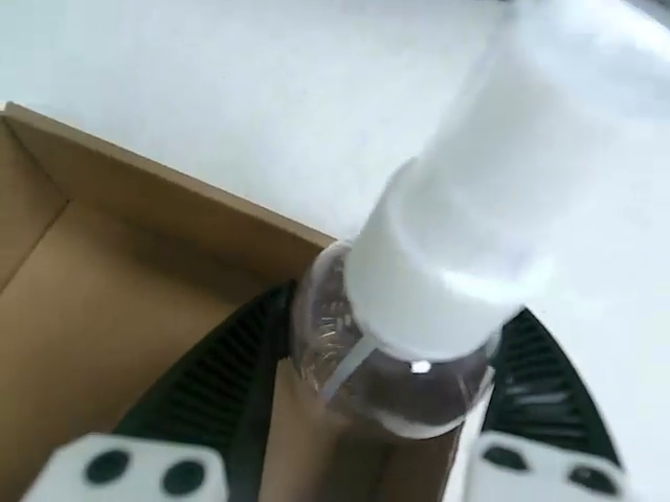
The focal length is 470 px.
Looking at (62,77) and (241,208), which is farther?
(62,77)

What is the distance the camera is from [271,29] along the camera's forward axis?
21.1cm

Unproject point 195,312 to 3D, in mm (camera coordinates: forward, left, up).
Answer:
(165, 53, -21)

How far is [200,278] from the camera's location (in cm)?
17.0

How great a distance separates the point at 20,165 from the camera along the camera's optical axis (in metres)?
0.155

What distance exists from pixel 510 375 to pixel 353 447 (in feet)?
0.248

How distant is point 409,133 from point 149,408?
0.490ft

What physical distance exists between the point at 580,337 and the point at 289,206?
0.118 meters

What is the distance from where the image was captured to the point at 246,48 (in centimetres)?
20.7

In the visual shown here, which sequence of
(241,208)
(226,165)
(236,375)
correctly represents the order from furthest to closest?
(226,165) > (241,208) > (236,375)

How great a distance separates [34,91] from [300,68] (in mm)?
109

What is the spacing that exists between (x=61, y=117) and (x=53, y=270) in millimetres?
65

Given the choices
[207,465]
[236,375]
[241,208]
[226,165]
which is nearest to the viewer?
[207,465]

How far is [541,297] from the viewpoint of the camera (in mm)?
177

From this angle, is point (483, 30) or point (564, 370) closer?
point (564, 370)

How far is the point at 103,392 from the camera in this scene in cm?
15.4

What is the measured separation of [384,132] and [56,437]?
0.160 metres

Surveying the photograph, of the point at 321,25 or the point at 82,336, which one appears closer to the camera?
the point at 82,336

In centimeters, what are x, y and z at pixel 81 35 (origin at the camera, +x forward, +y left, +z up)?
(20.3, 11.4, 9.3)

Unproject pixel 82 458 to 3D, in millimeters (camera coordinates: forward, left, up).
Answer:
(73, 41, -32)

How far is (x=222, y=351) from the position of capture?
10.3 centimetres

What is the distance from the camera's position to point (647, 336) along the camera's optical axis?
174 millimetres

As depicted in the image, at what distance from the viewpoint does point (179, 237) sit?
0.569 ft
